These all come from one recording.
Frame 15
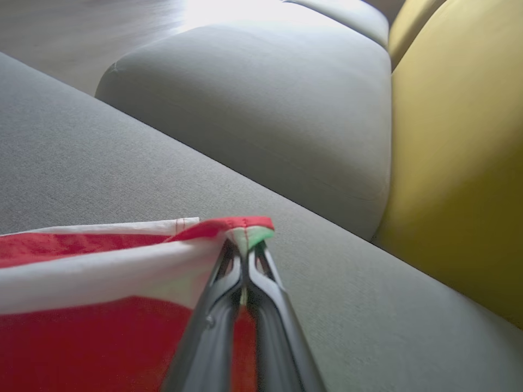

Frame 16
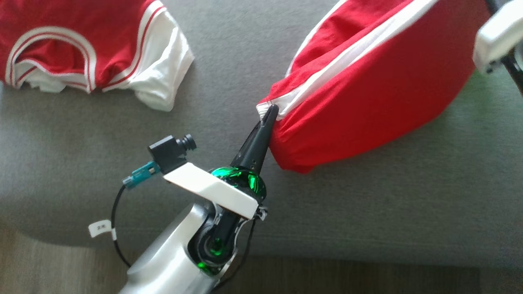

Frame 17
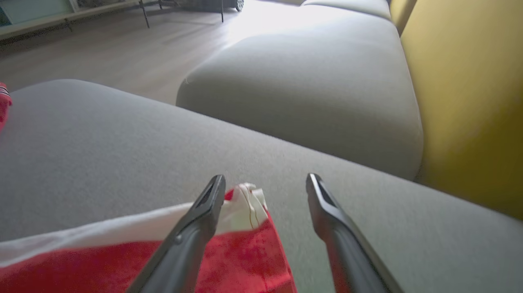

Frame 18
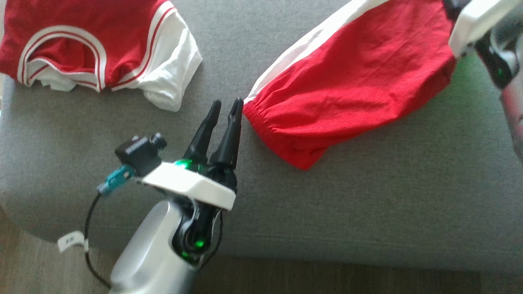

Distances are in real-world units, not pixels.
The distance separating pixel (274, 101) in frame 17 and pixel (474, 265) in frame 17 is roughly 369 millimetres.
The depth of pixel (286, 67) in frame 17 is 462 millimetres.
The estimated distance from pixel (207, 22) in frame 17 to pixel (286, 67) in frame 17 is 2138 millimetres.
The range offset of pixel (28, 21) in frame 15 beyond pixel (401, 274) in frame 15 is 1127 millimetres.
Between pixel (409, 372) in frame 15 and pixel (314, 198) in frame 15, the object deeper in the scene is pixel (314, 198) in frame 15.
